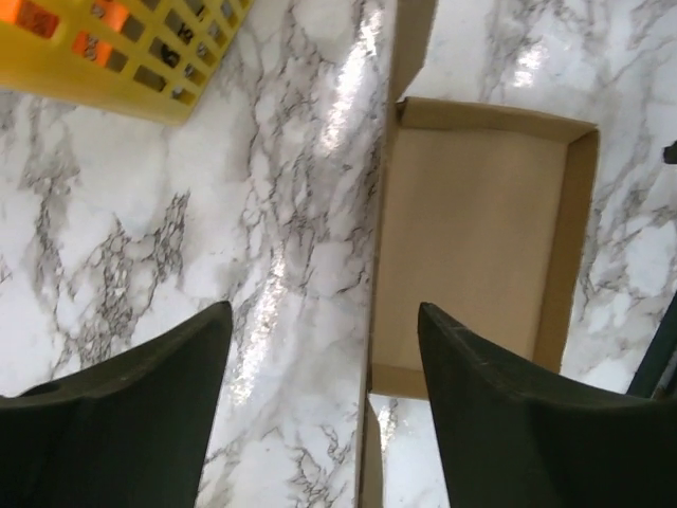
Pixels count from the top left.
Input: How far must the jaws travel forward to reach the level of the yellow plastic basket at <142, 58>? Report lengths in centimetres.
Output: Something like 11.0 cm.
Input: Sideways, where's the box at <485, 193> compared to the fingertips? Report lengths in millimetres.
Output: Something like 113 mm right.
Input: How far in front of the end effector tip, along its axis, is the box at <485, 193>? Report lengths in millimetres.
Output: 153 mm along the approach axis.
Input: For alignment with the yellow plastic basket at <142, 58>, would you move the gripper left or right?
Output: Left.
